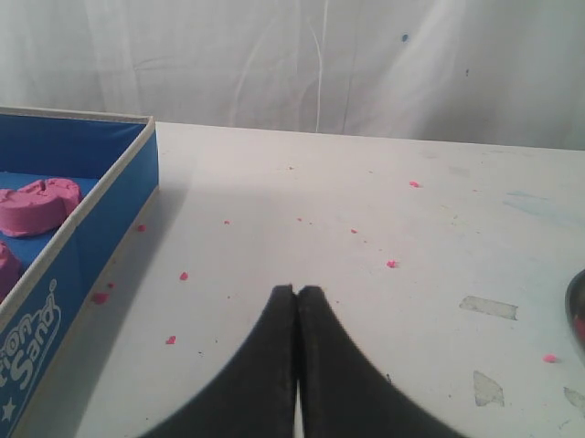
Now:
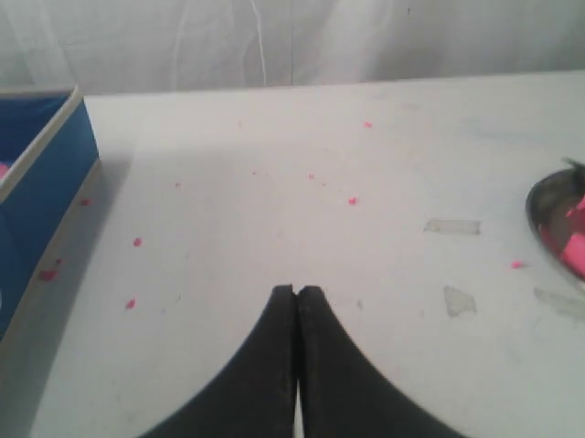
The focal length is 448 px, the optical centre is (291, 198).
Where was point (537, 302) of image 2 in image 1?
[565, 403]
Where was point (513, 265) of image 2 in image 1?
[545, 359]
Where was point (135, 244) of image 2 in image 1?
[181, 278]
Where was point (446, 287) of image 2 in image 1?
[475, 372]
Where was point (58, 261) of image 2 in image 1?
[111, 284]
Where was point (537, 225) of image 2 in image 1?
[573, 318]
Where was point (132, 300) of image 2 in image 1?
[173, 338]
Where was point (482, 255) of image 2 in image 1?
[516, 343]
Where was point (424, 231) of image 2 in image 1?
[460, 308]
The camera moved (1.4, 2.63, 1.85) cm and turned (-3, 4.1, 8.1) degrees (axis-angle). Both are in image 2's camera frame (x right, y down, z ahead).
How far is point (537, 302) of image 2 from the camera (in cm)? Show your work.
Same point in image 1: (565, 403)
Lens distortion: small
Corrected for the turn = (565, 403) rotated by (3, -4.1, -8.1) degrees = (541, 332)
Shift in y = 332 - 302 = 30 px
Pixels from centre = 332 - 198 = 134 px
Depth = (focal length * move down - pixels from centre * move ahead) / shift = (448 * 2.63 - 134 * 1.85) / 30 = (1178.24 - 247.9) / 30 = 930.34 / 30 = 31.0 cm
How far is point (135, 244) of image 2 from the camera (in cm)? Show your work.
Same point in image 1: (181, 278)
Lens distortion: small
Corrected for the turn = (181, 278) rotated by (3, -4.1, -8.1) degrees = (159, 272)
Shift in y = 272 - 244 = 28 px
Pixels from centre = 272 - 198 = 74 px
Depth = (focal length * move down - pixels from centre * move ahead) / shift = (448 * 2.63 - 74 * 1.85) / 28 = (1178.24 - 136.9) / 28 = 1041.34 / 28 = 37.2 cm
